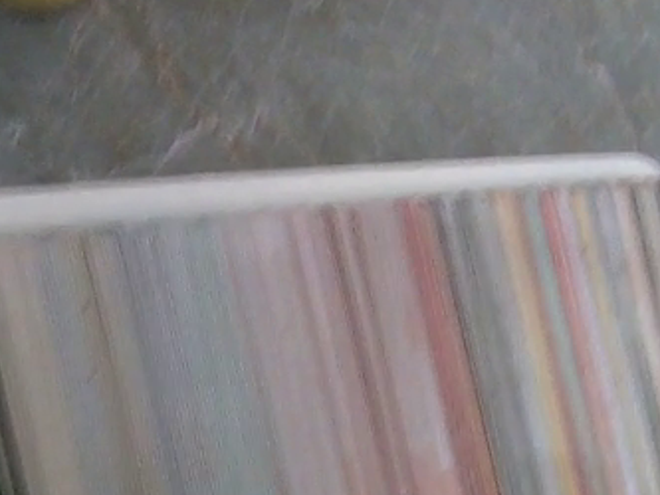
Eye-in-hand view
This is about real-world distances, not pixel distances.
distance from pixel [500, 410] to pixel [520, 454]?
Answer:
1.1cm
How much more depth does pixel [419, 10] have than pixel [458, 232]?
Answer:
8.8cm
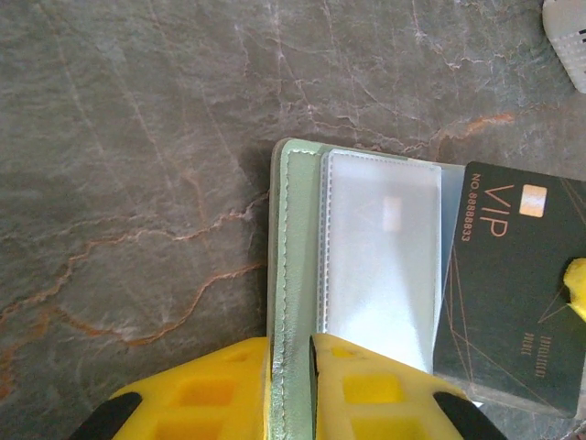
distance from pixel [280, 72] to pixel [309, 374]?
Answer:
8.5cm
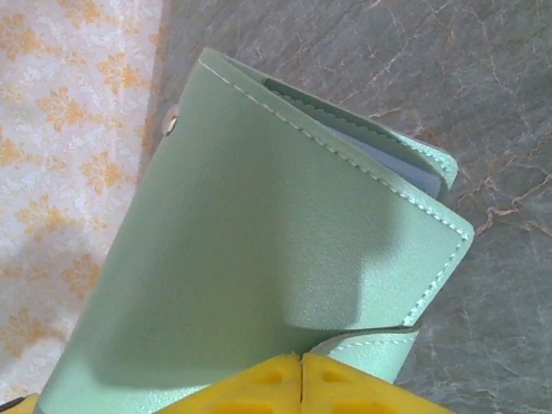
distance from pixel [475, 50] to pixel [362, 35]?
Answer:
8.9cm
